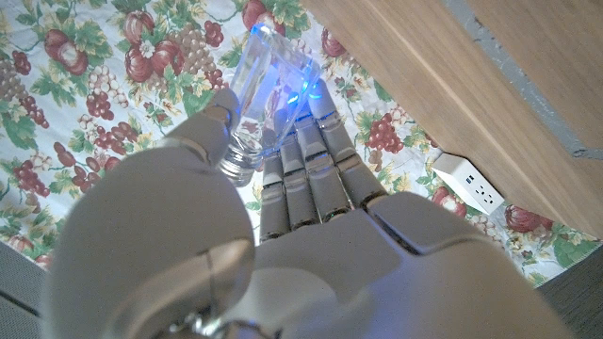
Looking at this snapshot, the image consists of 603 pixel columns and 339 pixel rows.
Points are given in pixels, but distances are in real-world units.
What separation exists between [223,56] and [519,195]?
25.20 inches

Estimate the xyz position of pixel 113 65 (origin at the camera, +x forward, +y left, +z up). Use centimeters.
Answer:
(45.2, 39.3, 21.5)

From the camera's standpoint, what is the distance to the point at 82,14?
0.436 metres

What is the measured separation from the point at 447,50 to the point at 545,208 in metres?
0.341

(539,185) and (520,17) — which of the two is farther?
(539,185)

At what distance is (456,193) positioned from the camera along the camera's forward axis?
1.753 ft

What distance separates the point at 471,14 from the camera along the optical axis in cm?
19.9

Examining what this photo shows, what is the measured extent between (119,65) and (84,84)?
88 millimetres

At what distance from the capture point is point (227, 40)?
0.442 metres

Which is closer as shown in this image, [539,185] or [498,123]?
[498,123]

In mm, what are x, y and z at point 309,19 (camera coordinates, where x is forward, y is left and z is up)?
(437, -26, 296)

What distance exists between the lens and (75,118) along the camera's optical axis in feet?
1.557

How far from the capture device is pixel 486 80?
0.809 feet

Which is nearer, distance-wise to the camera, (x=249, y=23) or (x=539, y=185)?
(x=539, y=185)

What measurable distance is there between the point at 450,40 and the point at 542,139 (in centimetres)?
16.1

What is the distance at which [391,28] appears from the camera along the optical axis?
29.6 cm

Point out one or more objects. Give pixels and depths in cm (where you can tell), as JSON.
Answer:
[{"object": "white power strip", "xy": [468, 184], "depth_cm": 45.1}, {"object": "salt shaker", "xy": [268, 89]}]

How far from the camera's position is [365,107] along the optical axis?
0.477 meters
